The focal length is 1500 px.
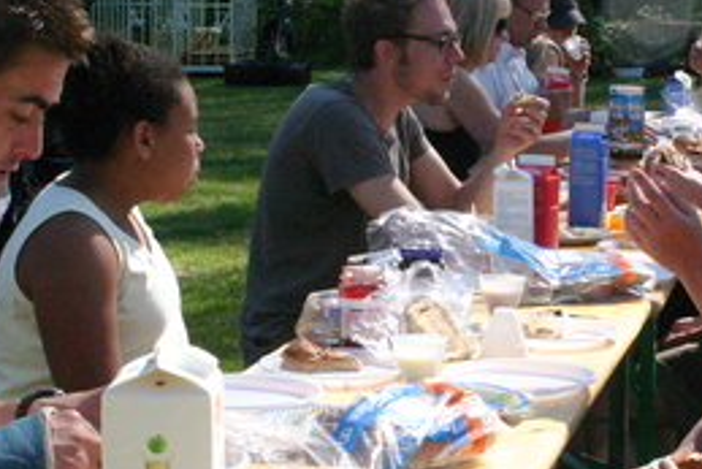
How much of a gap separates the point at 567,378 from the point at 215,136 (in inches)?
472

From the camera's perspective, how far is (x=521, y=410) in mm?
2735

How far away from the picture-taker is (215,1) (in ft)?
87.6

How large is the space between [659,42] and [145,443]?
2423 centimetres

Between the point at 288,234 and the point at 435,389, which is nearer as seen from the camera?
the point at 435,389

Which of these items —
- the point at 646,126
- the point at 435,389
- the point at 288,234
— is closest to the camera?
the point at 435,389

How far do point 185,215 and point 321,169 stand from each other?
6.32m

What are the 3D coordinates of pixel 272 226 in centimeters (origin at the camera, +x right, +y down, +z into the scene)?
(-22, -2, 428)

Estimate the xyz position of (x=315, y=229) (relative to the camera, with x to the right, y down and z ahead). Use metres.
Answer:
(-0.10, -0.02, 4.26)

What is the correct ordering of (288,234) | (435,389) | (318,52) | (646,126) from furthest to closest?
(318,52)
(646,126)
(288,234)
(435,389)

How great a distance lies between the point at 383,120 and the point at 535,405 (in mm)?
1745

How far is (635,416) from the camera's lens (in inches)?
193

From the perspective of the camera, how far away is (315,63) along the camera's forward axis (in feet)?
86.0

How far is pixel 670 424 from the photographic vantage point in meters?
4.86

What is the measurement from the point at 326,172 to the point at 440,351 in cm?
136

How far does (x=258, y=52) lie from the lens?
2560 centimetres

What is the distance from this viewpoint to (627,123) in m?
6.11

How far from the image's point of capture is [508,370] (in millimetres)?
3033

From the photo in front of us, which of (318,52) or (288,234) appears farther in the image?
(318,52)

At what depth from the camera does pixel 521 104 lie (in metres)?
4.67

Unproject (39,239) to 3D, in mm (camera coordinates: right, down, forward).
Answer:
(-579, 11, 2860)

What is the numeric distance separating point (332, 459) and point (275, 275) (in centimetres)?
196

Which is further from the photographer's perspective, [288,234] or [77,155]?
[288,234]
